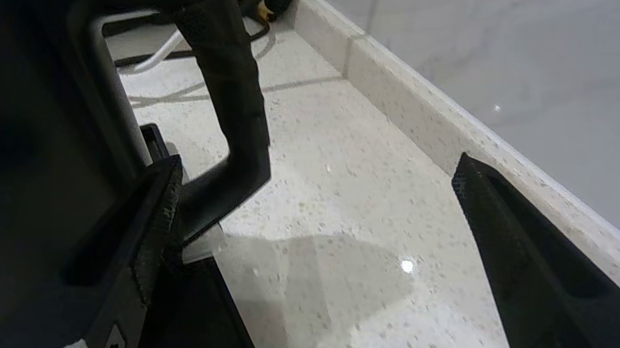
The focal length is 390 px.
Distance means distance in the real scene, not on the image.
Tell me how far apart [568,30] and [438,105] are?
0.332ft

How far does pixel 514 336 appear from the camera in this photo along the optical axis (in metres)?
0.089

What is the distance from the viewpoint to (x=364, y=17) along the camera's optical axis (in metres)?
0.382

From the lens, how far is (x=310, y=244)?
0.266m

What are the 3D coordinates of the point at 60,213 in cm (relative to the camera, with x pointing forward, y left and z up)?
(13.8, 9.2, -1.5)

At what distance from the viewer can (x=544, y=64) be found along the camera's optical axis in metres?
0.250

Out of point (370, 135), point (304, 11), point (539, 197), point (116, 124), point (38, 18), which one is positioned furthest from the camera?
point (304, 11)

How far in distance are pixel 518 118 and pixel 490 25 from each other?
66 millimetres

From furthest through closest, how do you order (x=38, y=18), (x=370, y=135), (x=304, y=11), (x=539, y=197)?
(x=304, y=11), (x=370, y=135), (x=539, y=197), (x=38, y=18)

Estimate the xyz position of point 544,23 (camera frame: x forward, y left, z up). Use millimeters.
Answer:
(244, -140, 90)

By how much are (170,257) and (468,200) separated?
0.544ft

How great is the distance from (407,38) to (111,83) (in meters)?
0.266

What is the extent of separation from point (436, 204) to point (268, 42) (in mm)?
269

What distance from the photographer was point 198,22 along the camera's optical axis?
13.5 centimetres

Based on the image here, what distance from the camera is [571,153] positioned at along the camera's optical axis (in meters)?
0.252

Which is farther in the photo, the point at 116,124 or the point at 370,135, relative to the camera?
the point at 370,135

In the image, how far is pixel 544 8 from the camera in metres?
0.241

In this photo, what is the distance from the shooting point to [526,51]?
0.258 meters

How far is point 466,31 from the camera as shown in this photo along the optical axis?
0.291 m

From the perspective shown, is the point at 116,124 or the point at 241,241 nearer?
the point at 116,124

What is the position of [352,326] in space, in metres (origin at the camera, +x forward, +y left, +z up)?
(0.226, -0.024, -0.089)

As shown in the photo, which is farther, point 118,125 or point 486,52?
point 486,52

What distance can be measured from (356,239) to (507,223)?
181 mm
